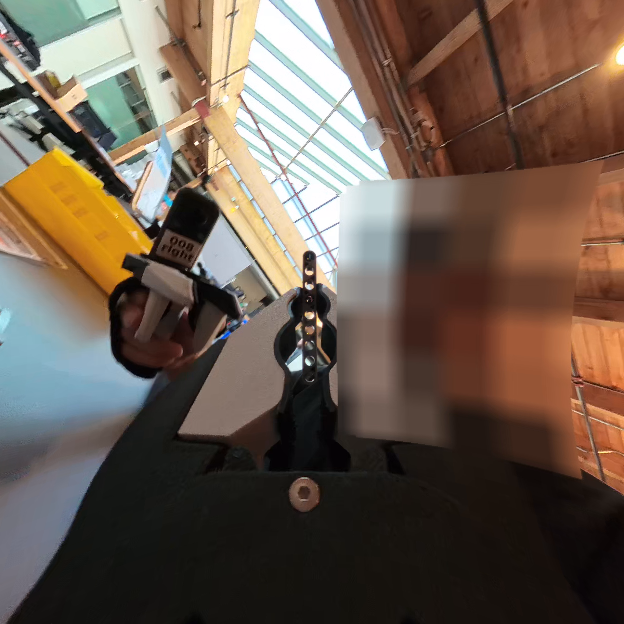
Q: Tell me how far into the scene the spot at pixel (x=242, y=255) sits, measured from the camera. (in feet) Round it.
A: 13 feet
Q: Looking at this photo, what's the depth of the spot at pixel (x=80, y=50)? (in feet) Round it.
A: 15 feet
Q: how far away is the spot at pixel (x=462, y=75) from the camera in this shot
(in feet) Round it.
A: 7 feet
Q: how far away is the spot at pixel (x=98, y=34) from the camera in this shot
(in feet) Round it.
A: 14 feet
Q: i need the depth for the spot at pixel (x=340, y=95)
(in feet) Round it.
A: 16 feet
